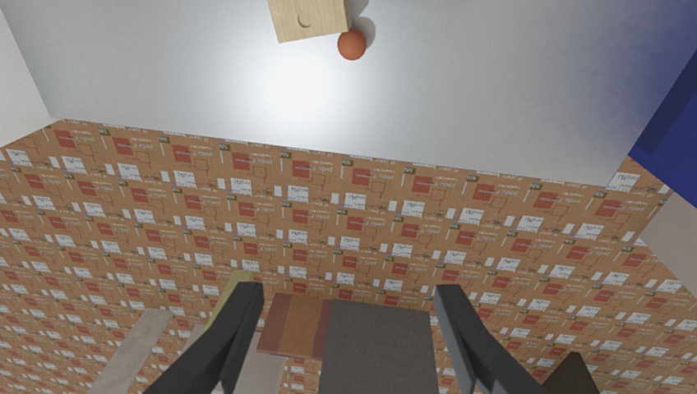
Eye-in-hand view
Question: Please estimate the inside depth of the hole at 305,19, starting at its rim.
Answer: About 0.4 centimetres.

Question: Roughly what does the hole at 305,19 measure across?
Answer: About 1.8 centimetres.

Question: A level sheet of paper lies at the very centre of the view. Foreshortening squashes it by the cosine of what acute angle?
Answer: About 35 degrees.

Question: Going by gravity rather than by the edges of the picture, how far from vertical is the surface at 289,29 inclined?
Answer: About 90 degrees.

